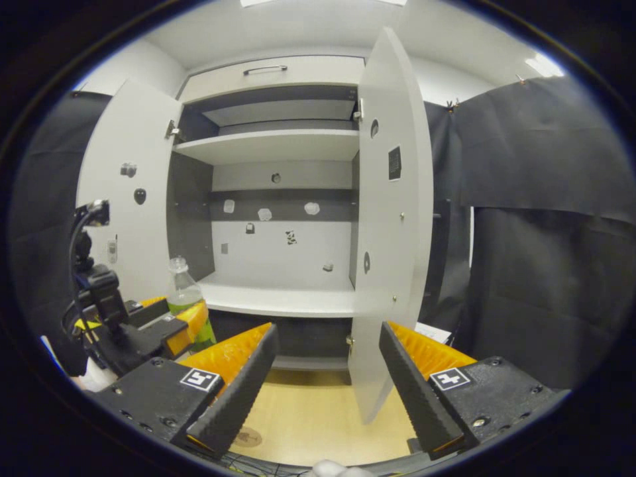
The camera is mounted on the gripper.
[INFO] the surface at x=240, y=129 distance from the surface at x=341, y=135 (millimetres): 444
[INFO] depth to the surface at x=341, y=135 (millimetres): 430
[INFO] depth of the surface at x=388, y=275 (millimetres): 245
